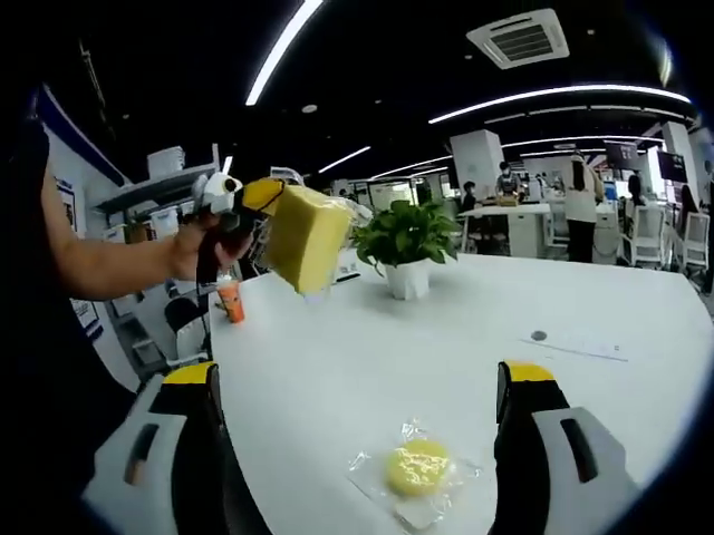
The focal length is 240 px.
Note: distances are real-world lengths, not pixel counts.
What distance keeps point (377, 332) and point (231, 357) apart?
434 mm

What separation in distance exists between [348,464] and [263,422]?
0.184 metres

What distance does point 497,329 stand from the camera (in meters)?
0.484

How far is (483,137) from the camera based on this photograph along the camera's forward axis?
4269mm

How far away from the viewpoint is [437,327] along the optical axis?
22.52 inches

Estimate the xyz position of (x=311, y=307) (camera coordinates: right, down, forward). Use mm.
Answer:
(-179, 167, 883)

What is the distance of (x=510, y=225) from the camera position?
102.73 inches

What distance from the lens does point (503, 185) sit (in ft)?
11.851

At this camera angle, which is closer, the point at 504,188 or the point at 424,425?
the point at 424,425

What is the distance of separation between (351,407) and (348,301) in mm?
530

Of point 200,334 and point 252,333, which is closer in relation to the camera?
point 252,333

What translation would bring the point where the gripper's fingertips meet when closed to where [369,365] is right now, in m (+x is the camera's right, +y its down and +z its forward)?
(0.013, 0.165, 0.351)

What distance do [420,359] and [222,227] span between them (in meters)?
0.441

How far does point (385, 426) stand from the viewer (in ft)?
1.005

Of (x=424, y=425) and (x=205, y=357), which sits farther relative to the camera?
(x=205, y=357)

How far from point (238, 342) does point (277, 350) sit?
0.589 feet

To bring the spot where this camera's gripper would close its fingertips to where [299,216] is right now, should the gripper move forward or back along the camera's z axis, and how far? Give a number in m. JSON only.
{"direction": "forward", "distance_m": 0.075}

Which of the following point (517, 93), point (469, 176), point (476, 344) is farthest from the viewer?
point (469, 176)

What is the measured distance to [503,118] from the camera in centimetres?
361.4

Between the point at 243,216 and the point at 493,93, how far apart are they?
434.8 centimetres

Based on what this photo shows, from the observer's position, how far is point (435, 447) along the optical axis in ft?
0.693

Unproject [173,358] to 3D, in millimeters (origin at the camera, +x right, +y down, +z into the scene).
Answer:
(-1027, 526, 926)

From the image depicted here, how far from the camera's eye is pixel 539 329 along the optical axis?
1.378ft

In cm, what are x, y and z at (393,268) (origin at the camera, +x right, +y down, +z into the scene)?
(11.0, 1.4, 74.5)

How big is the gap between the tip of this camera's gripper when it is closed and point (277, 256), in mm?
148

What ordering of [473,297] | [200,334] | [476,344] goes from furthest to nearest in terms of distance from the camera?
[200,334] > [473,297] > [476,344]

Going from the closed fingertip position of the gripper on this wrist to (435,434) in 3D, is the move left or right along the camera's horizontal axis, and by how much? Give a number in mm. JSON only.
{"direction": "right", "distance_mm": 103}
